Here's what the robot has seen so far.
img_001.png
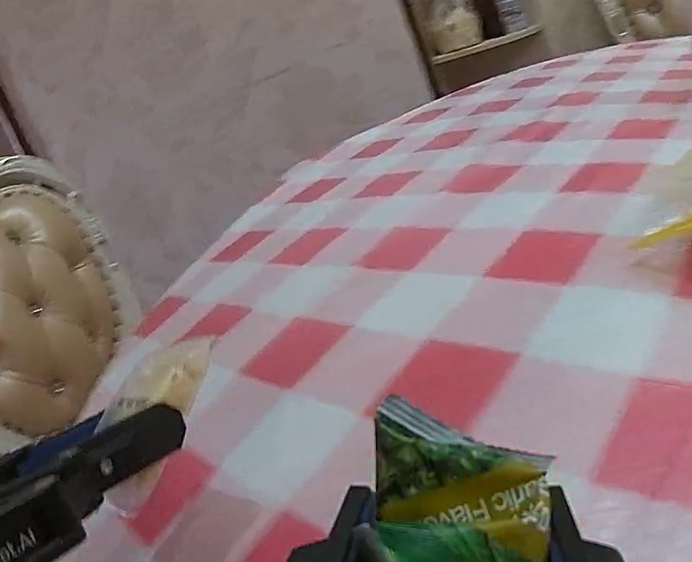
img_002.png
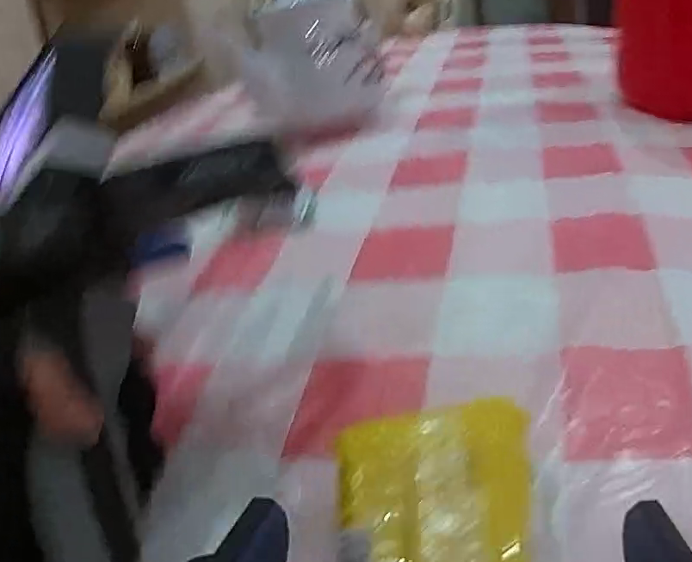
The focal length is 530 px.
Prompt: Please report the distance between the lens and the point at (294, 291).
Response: The point at (294, 291) sits about 11.4 inches away.

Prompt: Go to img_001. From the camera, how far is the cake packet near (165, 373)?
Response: Somewhere near 7.7 inches.

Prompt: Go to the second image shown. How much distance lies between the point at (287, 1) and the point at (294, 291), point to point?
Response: approx 11.8 inches

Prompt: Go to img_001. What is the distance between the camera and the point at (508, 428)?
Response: 7.5 inches from the camera.

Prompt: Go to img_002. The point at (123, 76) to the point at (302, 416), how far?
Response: It comes to 42.9 inches.

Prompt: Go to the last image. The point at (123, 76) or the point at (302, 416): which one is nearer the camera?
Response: I'd say the point at (302, 416).

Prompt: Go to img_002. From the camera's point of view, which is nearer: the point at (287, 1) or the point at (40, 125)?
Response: The point at (40, 125).

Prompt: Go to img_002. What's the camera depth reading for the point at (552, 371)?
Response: It's 7.6 inches away.

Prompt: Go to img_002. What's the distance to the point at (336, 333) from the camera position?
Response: I'd estimate 9.8 inches.

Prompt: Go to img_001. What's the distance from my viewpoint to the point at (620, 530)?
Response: 5.2 inches.

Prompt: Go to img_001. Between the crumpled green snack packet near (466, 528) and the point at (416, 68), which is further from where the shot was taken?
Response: Looks like the point at (416, 68).

